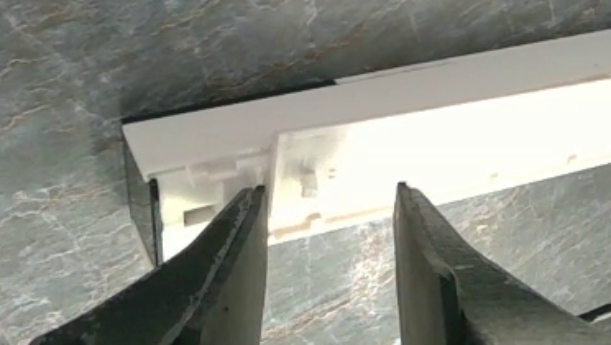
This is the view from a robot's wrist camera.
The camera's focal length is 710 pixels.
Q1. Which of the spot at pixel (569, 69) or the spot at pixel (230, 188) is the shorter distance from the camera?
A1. The spot at pixel (230, 188).

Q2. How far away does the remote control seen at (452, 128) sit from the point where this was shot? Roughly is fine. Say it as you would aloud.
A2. One hundred sixty-seven millimetres.

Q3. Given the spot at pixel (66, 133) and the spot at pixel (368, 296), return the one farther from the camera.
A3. The spot at pixel (368, 296).

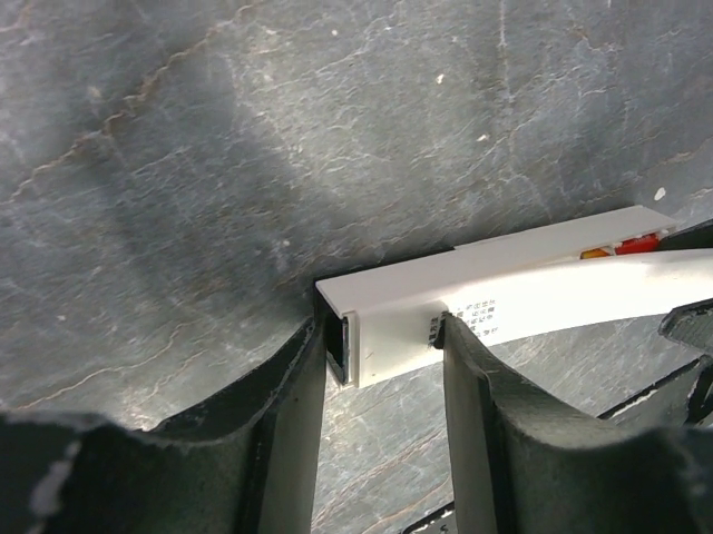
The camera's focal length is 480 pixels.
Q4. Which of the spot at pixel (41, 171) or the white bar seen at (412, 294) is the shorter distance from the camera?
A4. The spot at pixel (41, 171).

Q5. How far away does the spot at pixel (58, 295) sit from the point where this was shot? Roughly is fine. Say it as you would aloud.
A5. One hundred nineteen millimetres.

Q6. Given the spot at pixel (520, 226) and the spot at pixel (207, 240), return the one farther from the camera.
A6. The spot at pixel (520, 226).

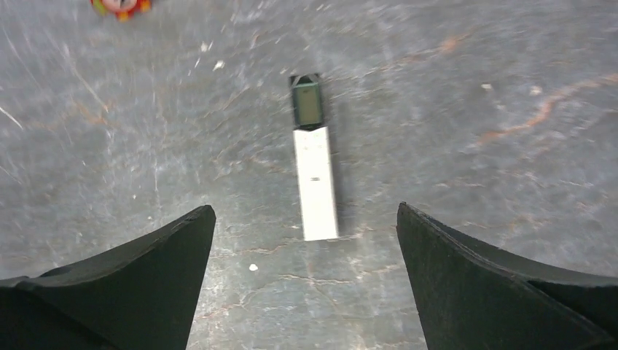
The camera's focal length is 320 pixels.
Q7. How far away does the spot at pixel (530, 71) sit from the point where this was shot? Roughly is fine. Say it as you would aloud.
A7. Three hundred ten millimetres.

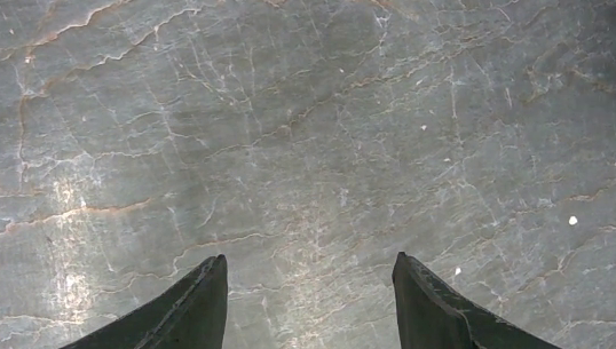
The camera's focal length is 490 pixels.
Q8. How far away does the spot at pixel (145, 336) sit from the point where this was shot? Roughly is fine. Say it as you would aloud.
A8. Eighty-five millimetres.

